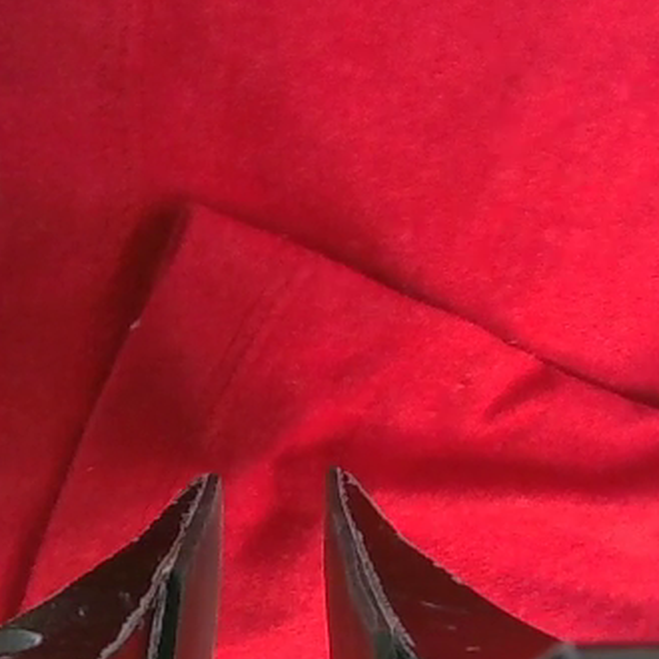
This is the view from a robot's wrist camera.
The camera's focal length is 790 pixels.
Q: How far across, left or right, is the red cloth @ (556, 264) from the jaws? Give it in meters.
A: 0.064 m to the right, roughly.
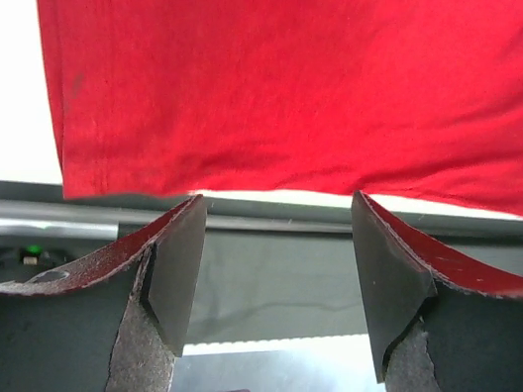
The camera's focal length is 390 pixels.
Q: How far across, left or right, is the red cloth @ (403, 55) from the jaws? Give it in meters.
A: 0.083 m to the right, roughly.
